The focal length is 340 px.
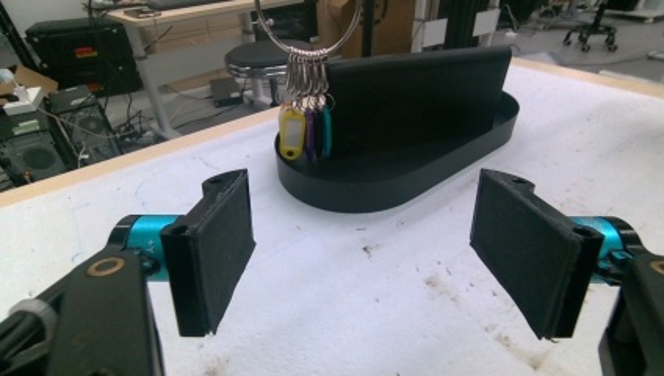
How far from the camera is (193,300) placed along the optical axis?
0.239 feet

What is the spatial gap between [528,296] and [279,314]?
0.530ft

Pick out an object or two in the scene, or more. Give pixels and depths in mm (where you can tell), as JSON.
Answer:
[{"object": "dark upright panel", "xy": [415, 86], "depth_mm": 327}, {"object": "key ring", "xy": [307, 47]}]

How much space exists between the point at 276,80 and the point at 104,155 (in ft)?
2.73

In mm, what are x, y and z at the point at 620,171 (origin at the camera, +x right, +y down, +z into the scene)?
(273, -16, 319)

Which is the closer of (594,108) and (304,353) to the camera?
(304,353)

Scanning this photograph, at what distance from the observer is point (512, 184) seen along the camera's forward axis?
0.09 metres

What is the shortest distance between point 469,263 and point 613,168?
0.21 metres

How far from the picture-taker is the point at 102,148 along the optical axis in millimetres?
1405

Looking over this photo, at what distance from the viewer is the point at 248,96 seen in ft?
6.80

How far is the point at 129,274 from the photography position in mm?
63

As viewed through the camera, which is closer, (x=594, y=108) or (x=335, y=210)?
(x=335, y=210)

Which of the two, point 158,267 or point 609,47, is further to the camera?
point 609,47

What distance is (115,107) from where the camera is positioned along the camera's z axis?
2180 mm

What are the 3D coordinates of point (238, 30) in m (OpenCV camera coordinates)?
(-0.496, -0.837, 1.799)

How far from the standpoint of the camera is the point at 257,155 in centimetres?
36.7

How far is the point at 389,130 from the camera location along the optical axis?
349 mm

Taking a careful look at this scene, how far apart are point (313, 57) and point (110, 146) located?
1.46 m
